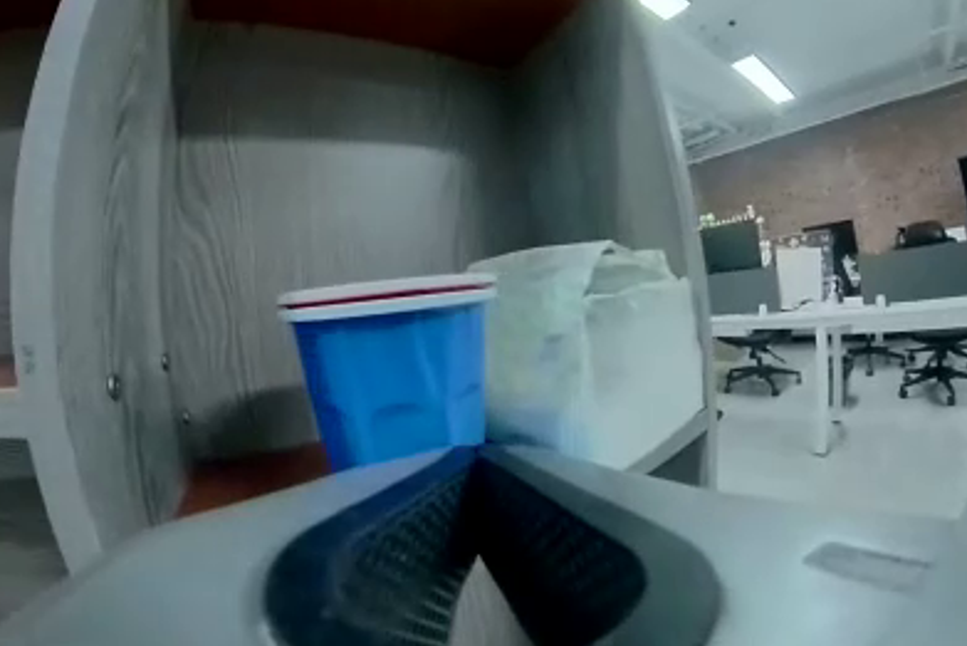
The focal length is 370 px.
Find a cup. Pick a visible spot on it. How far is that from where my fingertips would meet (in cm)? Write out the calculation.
Where the fingertips would meet: pixel (487, 444), depth ~ 11.0 cm
Cup: pixel (387, 367), depth ~ 10.2 cm
Forward = object depth - fingertip depth = 10.2 - 11.0 = -0.8 cm
Right of the fingertips ~ -2.9 cm
Down from the fingertips ~ -2.7 cm
Distance = sqrt(forward**2 + right**2 + down**2) = sqrt((-0.8)**2 + (-2.9)**2 + (-2.7)**2) = 4.0 cm
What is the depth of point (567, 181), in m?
0.256
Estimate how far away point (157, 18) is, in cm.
11.8
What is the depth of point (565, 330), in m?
0.136
